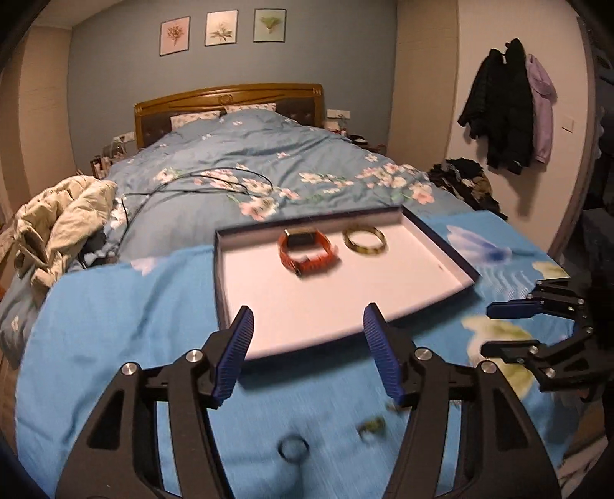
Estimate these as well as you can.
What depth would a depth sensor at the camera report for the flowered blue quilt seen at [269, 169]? The image puts the flowered blue quilt seen at [269, 169] at a depth of 94.4 cm.
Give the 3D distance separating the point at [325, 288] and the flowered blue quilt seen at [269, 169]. The distance from the point at [325, 288] to the flowered blue quilt seen at [269, 169] is 80.2 cm.
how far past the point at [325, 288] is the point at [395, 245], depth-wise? The range offset of the point at [395, 245] beyond the point at [325, 288] is 7.2 cm.
